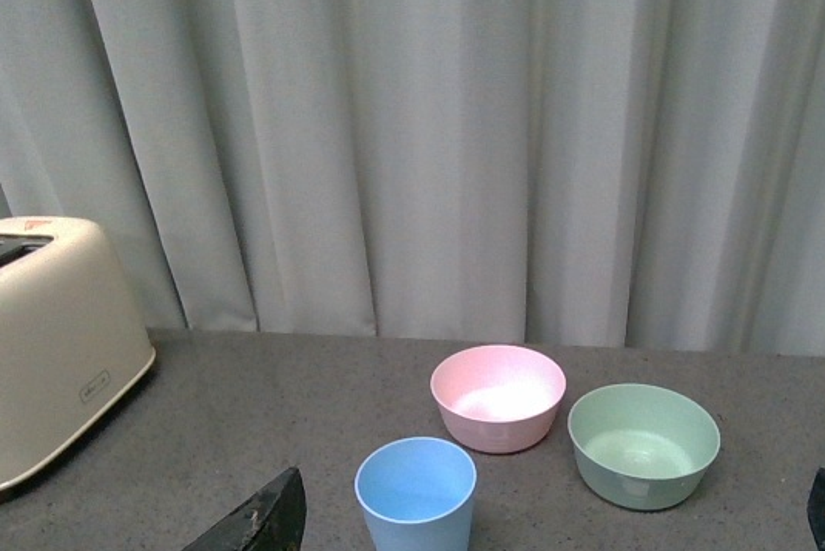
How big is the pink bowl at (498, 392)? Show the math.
True size ≈ 11.5 cm
Edges: (435, 398), (560, 398)
Size in pixels = 560 - 435 = 125 px
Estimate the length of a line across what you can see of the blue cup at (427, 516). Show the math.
True size ≈ 6.5 cm
Edges: (364, 516), (471, 516)
Size in pixels = 471 - 364 = 107 px
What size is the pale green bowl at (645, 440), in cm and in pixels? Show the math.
True size ≈ 11.5 cm
Edges: (570, 437), (714, 457)
Size in pixels = √((714 - 570)² + (457 - 437)²) = 145 px
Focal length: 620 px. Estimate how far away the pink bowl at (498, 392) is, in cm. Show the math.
Depth = focal length × true size / size in pixels = 620 × 11.5 / 125 = 57.0 cm
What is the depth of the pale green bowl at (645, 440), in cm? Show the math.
Depth = focal length × true size / size in pixels = 620 × 11.5 / 145 = 49.2 cm
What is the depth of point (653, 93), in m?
0.58
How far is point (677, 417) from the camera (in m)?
0.53
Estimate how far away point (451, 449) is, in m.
0.42
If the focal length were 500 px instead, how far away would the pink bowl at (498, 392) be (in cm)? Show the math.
Depth = focal length × true size / size in pixels = 500 × 11.5 / 125 = 46.0 cm
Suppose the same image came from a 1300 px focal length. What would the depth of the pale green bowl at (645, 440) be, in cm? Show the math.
Depth = focal length × true size / size in pixels = 1300 × 11.5 / 145 = 103.1 cm
